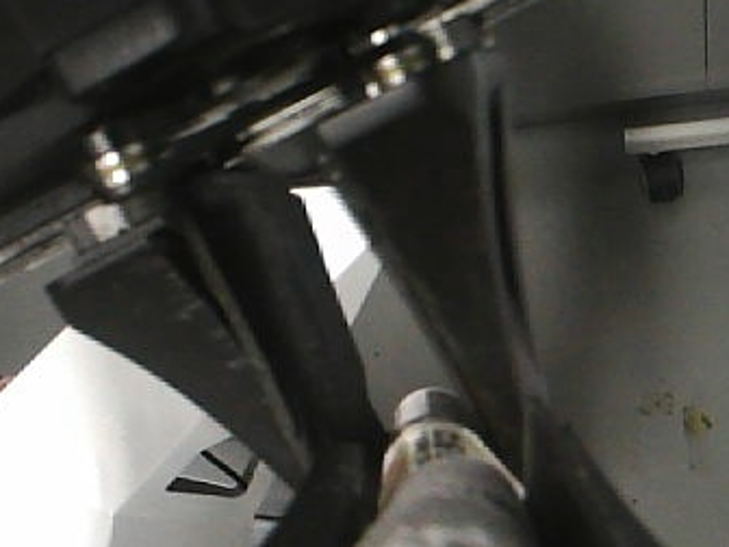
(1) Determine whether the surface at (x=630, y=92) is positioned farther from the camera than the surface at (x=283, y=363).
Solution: yes
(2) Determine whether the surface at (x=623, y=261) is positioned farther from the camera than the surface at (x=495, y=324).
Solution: yes
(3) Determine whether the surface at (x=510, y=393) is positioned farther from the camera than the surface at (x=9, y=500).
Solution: no
